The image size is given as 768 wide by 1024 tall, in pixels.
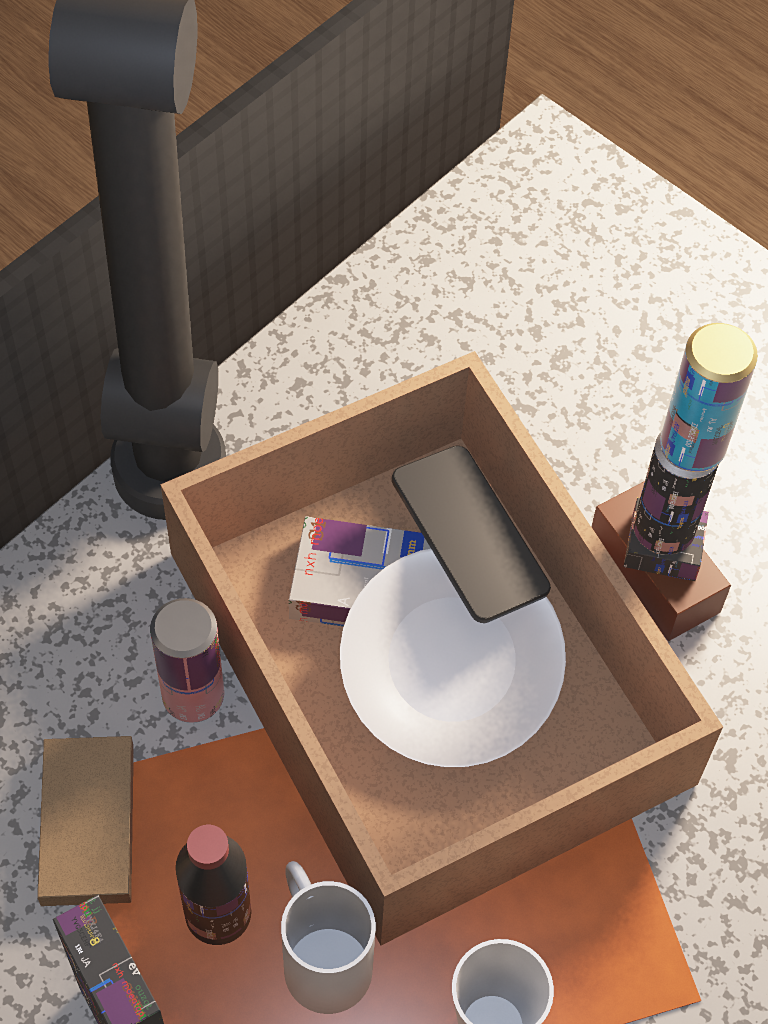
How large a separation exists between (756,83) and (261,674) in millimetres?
1827

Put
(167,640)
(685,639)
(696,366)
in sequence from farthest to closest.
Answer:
1. (685,639)
2. (167,640)
3. (696,366)

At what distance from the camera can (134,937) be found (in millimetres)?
1533

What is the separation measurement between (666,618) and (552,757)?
15.9 cm

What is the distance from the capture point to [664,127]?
2.97 meters

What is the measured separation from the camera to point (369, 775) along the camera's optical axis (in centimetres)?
160.4

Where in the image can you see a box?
[86, 821]

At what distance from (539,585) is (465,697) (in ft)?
0.37

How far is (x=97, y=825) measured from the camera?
1556mm

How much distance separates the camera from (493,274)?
1874mm

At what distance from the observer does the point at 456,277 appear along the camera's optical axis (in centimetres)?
187.1

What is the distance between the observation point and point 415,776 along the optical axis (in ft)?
5.26

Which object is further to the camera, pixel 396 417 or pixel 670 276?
pixel 670 276

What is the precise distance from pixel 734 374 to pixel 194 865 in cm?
53.5

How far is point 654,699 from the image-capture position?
5.205ft

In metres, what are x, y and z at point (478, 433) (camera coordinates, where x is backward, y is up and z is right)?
(-1.722, 0.070, 0.084)

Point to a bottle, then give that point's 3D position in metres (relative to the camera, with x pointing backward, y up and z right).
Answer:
[213,886], at (-1.429, -0.278, -0.127)

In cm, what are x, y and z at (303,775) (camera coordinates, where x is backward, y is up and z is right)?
(-154.2, -21.1, -6.4)

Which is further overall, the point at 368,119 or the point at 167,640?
the point at 368,119
